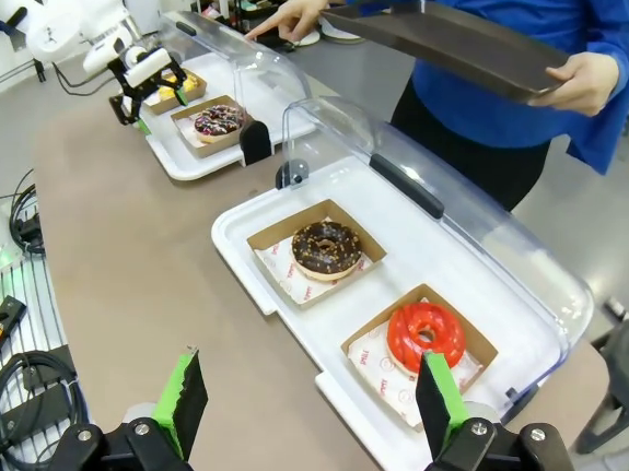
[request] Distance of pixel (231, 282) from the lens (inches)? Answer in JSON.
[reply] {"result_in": 20.6}
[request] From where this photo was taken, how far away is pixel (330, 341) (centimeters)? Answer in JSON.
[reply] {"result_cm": 46.2}
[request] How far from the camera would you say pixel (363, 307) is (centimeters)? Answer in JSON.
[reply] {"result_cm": 49.2}
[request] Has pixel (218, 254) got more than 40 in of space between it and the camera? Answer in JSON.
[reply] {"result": false}
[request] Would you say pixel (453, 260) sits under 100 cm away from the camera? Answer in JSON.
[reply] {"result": true}
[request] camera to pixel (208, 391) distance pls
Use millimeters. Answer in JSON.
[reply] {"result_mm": 424}
